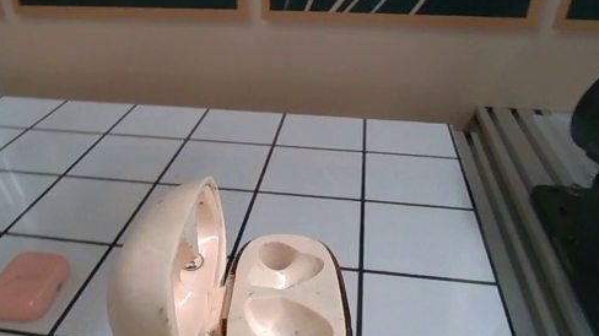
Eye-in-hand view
The vector from the pale beige pebble-shaped charging case at (279, 313) to the pink case at (22, 292) has a length of 29.0 cm.
Measured across, the pink case at (22, 292) comes to 5.6 cm.
The camera sees the lid at (165, 298) at a depth of 7.0 cm.
Comparing the pink case at (22, 292) and the pale beige pebble-shaped charging case at (279, 313), the more distant object is the pink case.
